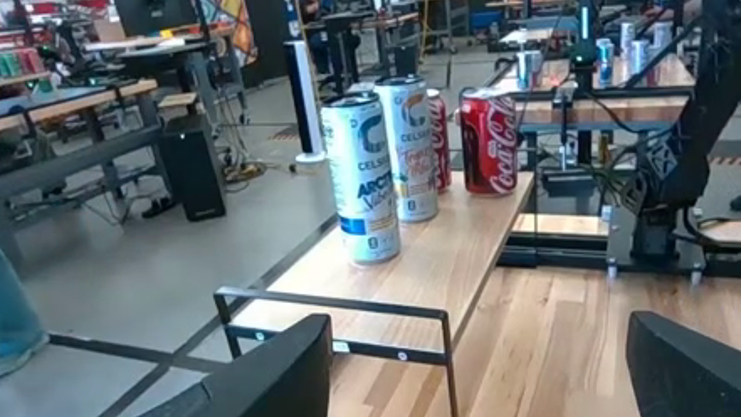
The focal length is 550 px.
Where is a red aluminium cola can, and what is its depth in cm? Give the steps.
Location: (489, 126)
Endpoints: (487, 90), (491, 195)
Span in the image = sqrt((491 - 487)^2 + (195 - 90)^2) = 105 px
True span ≈ 12.4 cm
Distance = focal length * true span / span in the image = 550 * 12.4 / 105 = 65.0 cm
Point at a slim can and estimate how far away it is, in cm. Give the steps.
Location: (352, 115)
Endpoints: (348, 97), (374, 261)
Span in the image = sqrt((374 - 348)^2 + (261 - 97)^2) = 166 px
True span ≈ 15.5 cm
Distance = focal length * true span / span in the image = 550 * 15.5 / 166 = 51.4 cm
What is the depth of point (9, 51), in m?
2.830
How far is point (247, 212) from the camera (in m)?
3.634
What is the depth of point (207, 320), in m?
2.436
